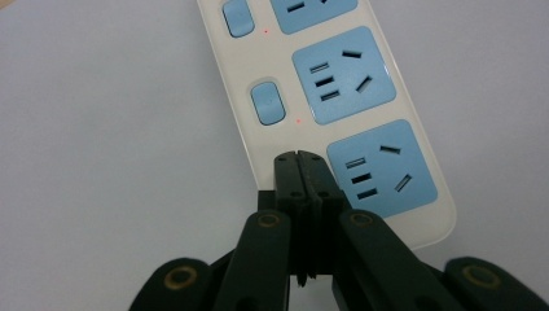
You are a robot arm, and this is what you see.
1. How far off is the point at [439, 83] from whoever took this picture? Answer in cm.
14.0 cm
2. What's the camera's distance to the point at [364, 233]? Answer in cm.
6.6 cm
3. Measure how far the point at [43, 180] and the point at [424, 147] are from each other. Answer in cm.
20.0 cm
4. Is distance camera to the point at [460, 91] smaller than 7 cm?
no
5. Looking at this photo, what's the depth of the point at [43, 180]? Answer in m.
0.162 m
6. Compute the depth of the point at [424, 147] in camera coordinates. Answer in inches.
4.3 in
